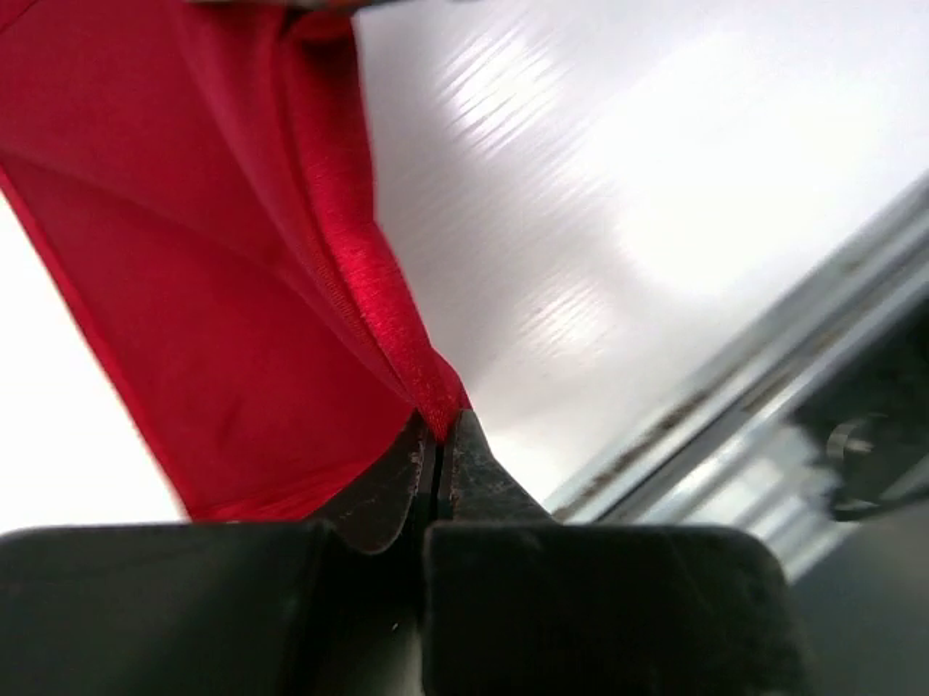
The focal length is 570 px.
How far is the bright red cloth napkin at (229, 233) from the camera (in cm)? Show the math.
True span ≈ 14.7 cm
Endpoints: (59, 286), (372, 190)
Apparent span = √((372 - 59)² + (286 - 190)²) = 327 px
Depth = focal length · true span / apparent span = 570 · 14.7 / 327 = 25.6 cm
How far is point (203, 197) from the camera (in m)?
0.246
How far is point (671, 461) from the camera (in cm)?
30.1
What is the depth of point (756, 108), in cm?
27.6
